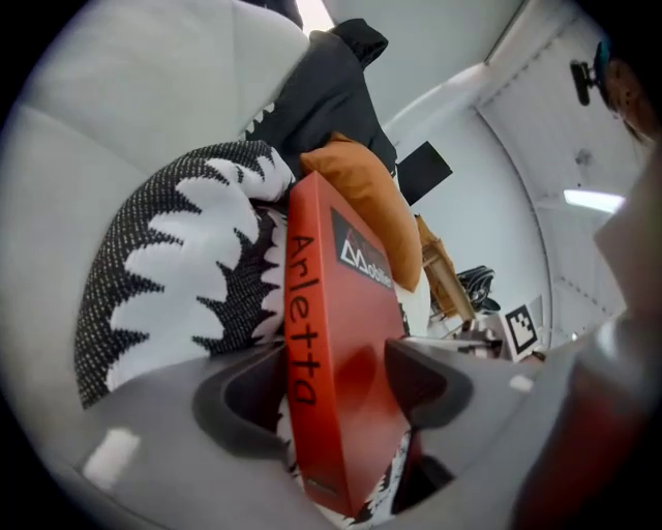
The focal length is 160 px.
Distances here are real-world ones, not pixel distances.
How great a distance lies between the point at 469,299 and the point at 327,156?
159.9cm

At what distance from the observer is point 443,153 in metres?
1.837

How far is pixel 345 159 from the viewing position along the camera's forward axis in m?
0.195

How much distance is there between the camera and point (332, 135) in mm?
268

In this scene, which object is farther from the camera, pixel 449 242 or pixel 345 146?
pixel 449 242

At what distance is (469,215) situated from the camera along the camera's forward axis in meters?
2.053

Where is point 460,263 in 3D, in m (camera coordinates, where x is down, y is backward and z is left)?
(-0.038, -2.355, -2.247)

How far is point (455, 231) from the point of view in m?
2.210

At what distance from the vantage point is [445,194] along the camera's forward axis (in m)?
2.061

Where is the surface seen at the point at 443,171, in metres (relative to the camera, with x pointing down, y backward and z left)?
(-0.905, -1.184, -1.033)

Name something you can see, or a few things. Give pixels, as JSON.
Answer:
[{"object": "book", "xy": [341, 341]}]

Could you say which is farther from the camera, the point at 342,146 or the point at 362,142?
the point at 362,142

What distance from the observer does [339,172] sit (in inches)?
7.59

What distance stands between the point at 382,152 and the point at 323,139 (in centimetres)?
26.6

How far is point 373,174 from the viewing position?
0.214 meters

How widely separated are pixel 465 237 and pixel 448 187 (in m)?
0.891

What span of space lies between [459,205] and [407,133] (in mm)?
1576

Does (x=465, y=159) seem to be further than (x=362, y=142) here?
Yes
